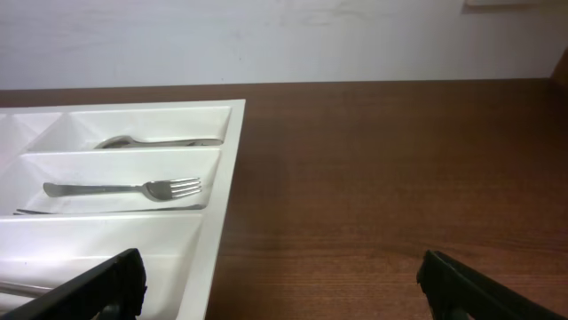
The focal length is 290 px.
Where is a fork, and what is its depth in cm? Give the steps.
Pixel: (162, 190)
Opposite edges: (46, 193), (201, 188)
Span in pixels = sqrt((201 - 46)^2 + (193 - 188)^2) = 155 px
Actual span: about 18.6 cm
Depth = focal length * actual span / span in pixels = 290 * 18.6 / 155 = 34.8 cm
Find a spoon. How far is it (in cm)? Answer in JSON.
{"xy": [122, 141], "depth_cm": 42.5}
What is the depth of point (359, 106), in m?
0.515
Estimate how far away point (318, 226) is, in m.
0.302
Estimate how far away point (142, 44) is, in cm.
56.5
